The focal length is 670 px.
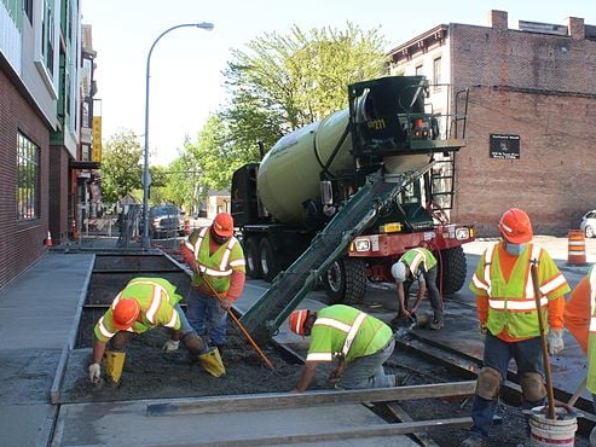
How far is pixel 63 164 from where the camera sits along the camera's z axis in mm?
25337

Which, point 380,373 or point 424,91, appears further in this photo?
point 424,91

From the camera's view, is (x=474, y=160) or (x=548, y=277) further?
(x=474, y=160)

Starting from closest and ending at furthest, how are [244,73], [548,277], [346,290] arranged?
1. [548,277]
2. [346,290]
3. [244,73]

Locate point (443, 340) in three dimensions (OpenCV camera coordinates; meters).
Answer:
(1.84, 1.48, 8.48)

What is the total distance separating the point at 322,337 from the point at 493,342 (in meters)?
1.30

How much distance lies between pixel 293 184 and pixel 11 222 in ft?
17.8

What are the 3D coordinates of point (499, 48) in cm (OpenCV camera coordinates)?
(1134, -982, 3733)

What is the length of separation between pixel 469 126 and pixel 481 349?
3006 centimetres

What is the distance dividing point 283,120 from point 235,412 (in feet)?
91.2

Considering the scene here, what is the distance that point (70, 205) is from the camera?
36338mm

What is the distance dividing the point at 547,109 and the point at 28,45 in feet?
102

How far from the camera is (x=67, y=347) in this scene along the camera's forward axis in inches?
285

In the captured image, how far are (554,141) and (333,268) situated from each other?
3041 centimetres

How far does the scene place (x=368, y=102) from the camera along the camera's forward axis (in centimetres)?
1094

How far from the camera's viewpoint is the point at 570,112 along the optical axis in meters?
38.2

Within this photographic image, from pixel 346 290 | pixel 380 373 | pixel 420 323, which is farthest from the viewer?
pixel 346 290

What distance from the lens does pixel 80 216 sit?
2528 cm

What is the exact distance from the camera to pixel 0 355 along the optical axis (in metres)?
7.07

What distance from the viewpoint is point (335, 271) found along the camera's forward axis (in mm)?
11389

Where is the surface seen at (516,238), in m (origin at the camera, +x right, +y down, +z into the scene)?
(1.54, 0.11, 4.68)

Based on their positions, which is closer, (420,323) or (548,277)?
(548,277)

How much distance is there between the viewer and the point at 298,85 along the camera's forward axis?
3228cm
